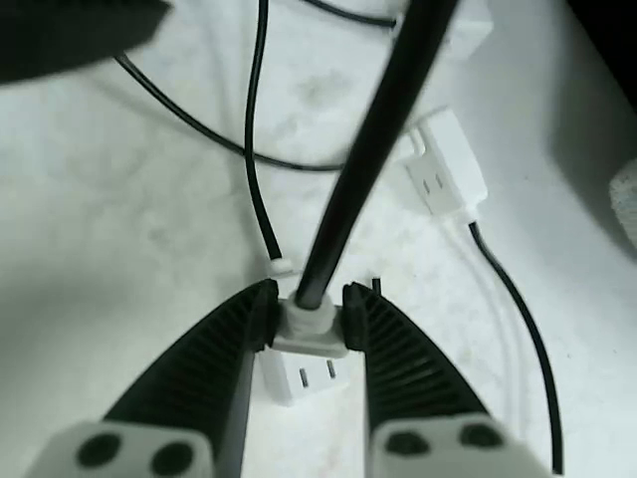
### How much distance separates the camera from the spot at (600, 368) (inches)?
Roughly 10.9 in.

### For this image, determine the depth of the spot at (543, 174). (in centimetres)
Roughly 30.8 cm.

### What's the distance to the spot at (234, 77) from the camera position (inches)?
Roughly 9.2 in.

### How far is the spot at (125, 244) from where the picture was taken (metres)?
Roughly 0.187 m.

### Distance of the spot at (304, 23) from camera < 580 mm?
Yes.

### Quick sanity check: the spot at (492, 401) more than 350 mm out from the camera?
No.

